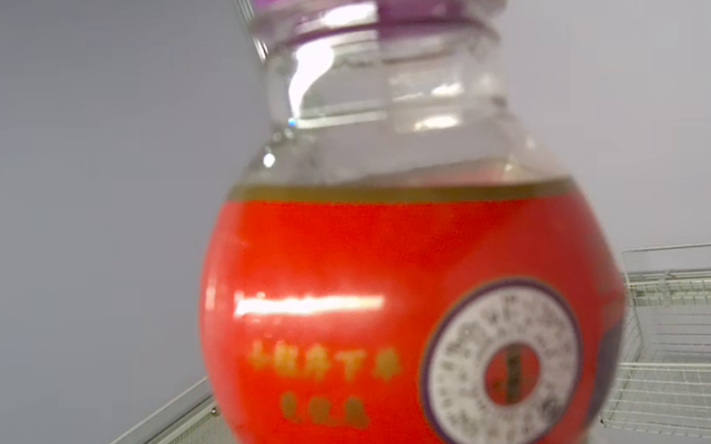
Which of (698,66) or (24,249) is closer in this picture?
(698,66)

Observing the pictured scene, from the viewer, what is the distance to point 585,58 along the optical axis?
1.992 feet

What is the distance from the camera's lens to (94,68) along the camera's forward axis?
2.553ft

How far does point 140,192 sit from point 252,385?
0.77 meters

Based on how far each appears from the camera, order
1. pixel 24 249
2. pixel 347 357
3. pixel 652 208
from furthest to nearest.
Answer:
pixel 24 249
pixel 652 208
pixel 347 357

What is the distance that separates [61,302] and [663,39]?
71.9 cm

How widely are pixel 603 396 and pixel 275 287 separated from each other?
49 mm

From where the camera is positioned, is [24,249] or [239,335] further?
[24,249]

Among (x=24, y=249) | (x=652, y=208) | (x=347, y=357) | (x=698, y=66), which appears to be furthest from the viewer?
(x=24, y=249)

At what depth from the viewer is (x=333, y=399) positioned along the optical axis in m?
0.07

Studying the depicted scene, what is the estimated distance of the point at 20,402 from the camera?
2.251 ft

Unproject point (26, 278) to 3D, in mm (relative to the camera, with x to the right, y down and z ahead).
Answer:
(-355, 63, 705)

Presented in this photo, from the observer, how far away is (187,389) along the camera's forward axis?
0.80 m

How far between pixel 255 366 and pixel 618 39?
61.6 centimetres

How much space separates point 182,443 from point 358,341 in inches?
30.20

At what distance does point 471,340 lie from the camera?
0.211 ft

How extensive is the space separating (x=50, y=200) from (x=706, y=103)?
2.397ft

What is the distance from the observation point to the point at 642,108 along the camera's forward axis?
579 mm

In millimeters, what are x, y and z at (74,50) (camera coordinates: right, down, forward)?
(-324, -189, 767)

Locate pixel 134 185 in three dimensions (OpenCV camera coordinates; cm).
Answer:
(-27.2, -4.0, 79.3)

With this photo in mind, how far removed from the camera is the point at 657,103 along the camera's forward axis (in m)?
0.57

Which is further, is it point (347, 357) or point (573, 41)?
point (573, 41)

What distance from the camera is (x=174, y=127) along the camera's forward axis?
2.740 ft
